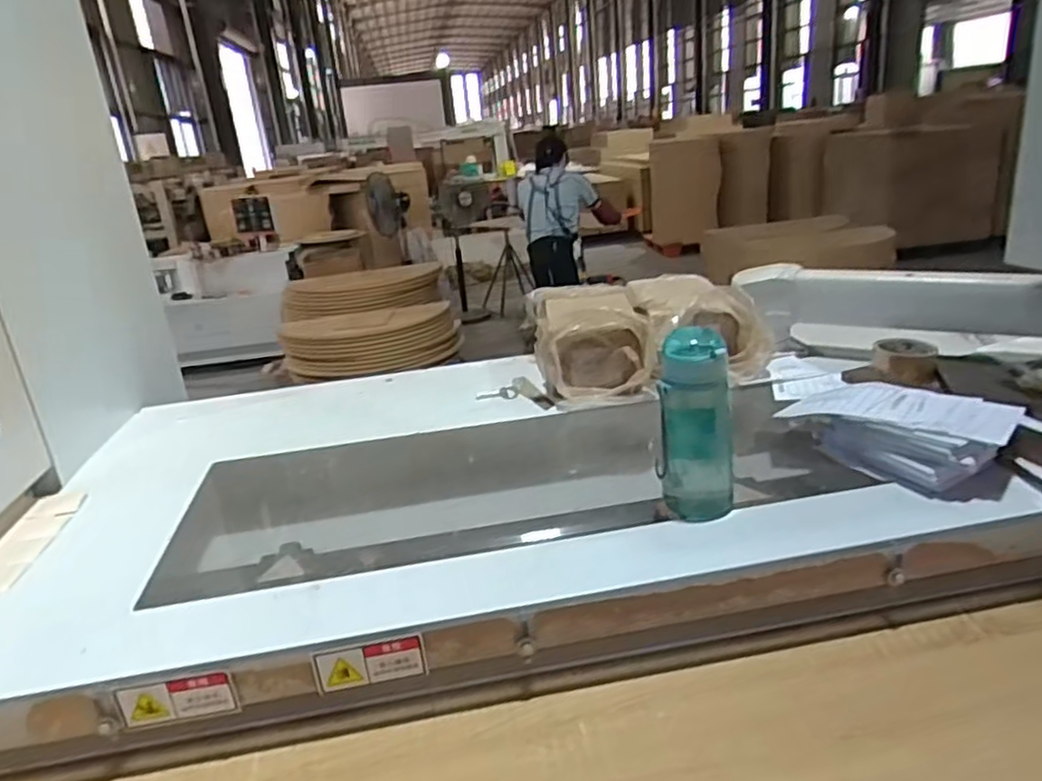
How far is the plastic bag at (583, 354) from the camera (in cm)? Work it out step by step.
Opposite edges: (533, 346), (653, 346)
Actual span ≈ 20.2 cm
Span in pixels = 653 - 533 = 120 px
Focal length ≈ 710 px
Depth = focal length * actual span / span in pixels = 710 * 20.2 / 120 = 119.5 cm
